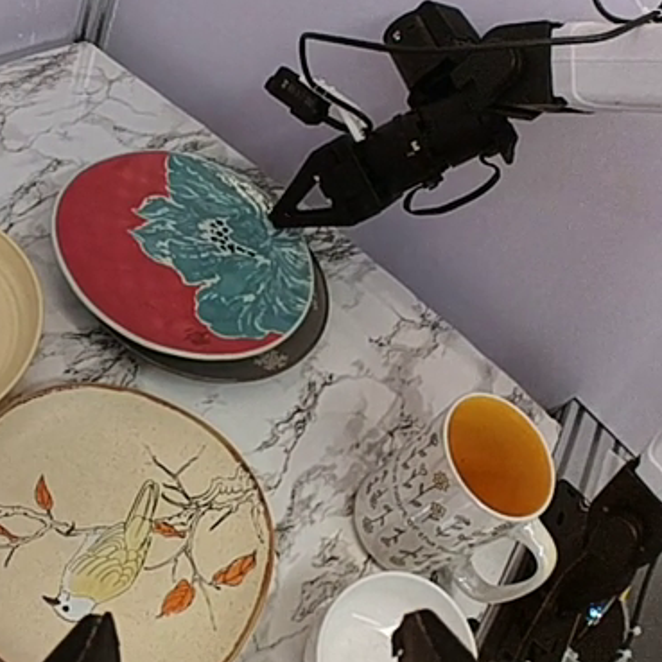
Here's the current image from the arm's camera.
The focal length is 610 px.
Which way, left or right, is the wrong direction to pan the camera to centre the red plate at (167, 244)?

Right.

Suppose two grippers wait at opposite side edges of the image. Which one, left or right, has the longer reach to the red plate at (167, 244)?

Right.

